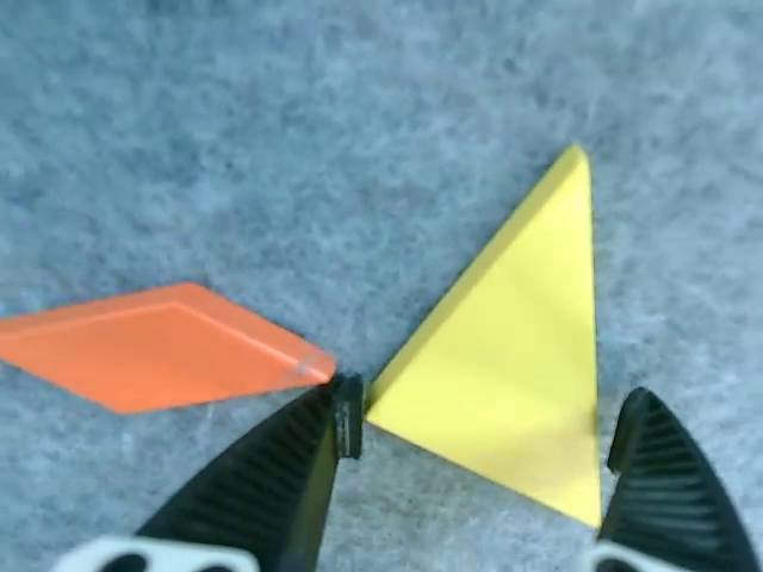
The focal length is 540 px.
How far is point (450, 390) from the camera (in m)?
0.105
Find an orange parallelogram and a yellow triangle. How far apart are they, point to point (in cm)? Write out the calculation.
Orange parallelogram: pixel (156, 346), depth ≈ 10.6 cm
Yellow triangle: pixel (513, 346), depth ≈ 10.0 cm
Difference across the image ≈ 6.9 cm
Depth difference = 10.6 - 10.0 = 0.6 cm
Straight-line distance = sqrt(difference across the image^2 + depth difference^2) = sqrt(6.9^2 + 0.6^2) = 6.9 cm
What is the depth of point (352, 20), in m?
0.083
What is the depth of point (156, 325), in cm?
10.3
